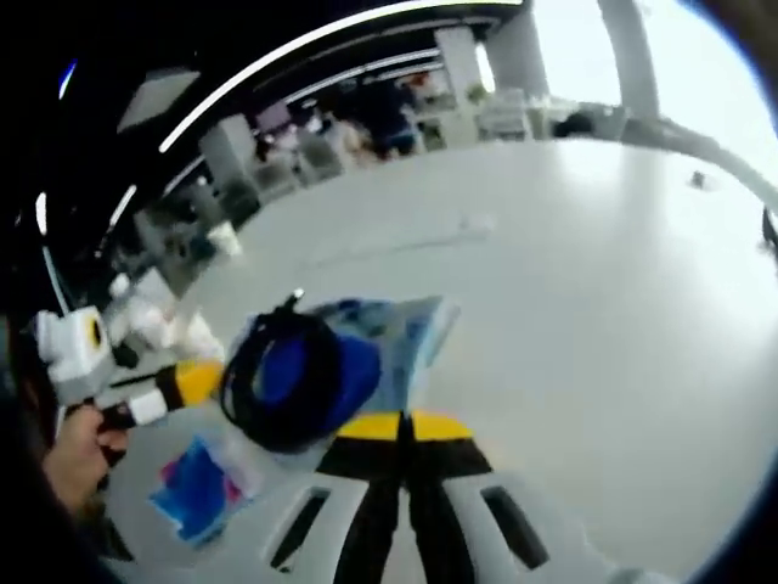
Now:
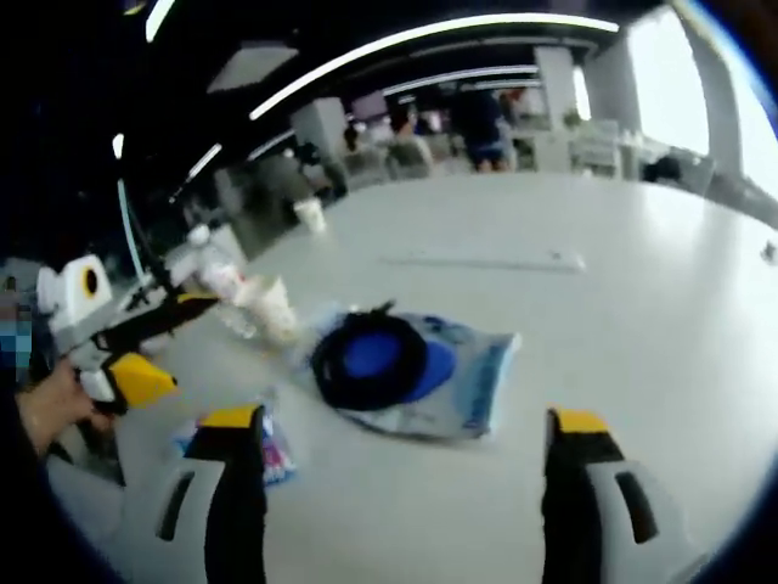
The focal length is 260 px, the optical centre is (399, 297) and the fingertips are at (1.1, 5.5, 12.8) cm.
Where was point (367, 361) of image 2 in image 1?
[278, 382]
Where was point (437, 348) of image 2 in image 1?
[354, 345]
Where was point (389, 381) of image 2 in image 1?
[304, 400]
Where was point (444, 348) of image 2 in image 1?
[363, 342]
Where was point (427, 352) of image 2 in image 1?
[342, 353]
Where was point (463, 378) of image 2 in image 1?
[388, 376]
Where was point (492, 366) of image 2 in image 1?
[414, 351]
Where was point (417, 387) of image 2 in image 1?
[339, 402]
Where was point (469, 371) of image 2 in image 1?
[392, 361]
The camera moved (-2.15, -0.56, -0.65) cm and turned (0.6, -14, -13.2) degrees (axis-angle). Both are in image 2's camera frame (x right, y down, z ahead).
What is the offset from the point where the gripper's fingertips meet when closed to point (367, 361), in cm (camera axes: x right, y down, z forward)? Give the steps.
In image 1: (278, 382)
Lens distortion: too large to triangulate
Estimated depth ≈ 23.6 cm
Right of the camera ≈ -3.0 cm
Down from the camera ≈ 6.0 cm
From the fingertips = (right, down, depth) − fingertips = (-3.0, 6.0, 23.6) − (1.1, 5.5, 12.8) = (-4.1, 0.5, 10.8) cm
If I closed now, would that point be between the fingertips? no
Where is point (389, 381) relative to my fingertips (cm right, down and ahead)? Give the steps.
In image 1: (304, 400)
Lens distortion: too large to triangulate
Estimated depth ≈ 20.6 cm
Right of the camera ≈ -0.8 cm
Down from the camera ≈ 6.9 cm
From the fingertips = (right, down, depth) − fingertips = (-0.8, 6.9, 20.6) − (1.1, 5.5, 12.8) = (-1.9, 1.4, 7.8) cm
If I closed now, would that point be between the fingertips? no
